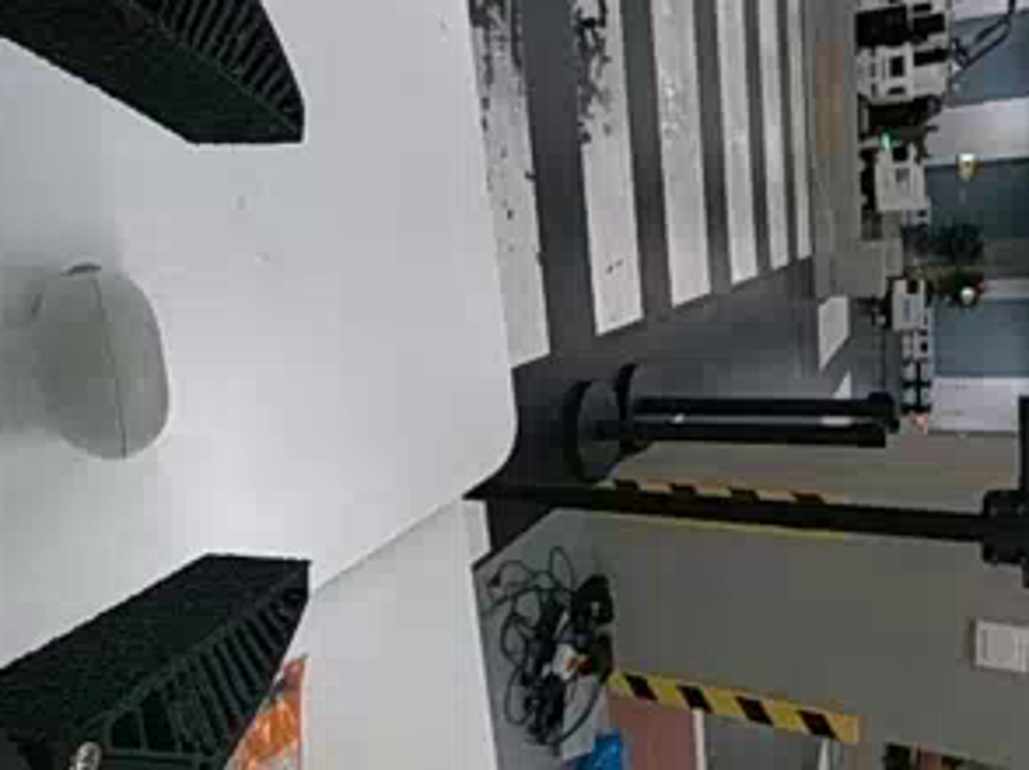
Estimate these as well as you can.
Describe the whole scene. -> The view is turned on its side and shows a white tabletop with a pale mouse between two black ribbed gripper fingers. Beyond the table is a dark floor with white stripes like a pedestrian crossing, with equipment in the background. Black posts, yellow and black hazard tape and a tangle of cables are also visible.
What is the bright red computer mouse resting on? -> The mouse is actually pale grey or white, and it rests on a white surface.
How far into the scene is the object at 106,365, counting from the camera? Reply in plain English. -> The object at 106,365 lies at roughly 23.7 cm from the camera.
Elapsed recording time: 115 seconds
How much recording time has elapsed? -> 115 seconds
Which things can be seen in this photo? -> In view are a computer mouse, two black gripper fingers, a white table, a striped floor, a tangle of cables, black posts, hazard tape and something in orange packaging.
Need to know how long the object at 106,365 is before moving on. Reply in plain English. -> The length of the object at 106,365 is about 6.6 cm.
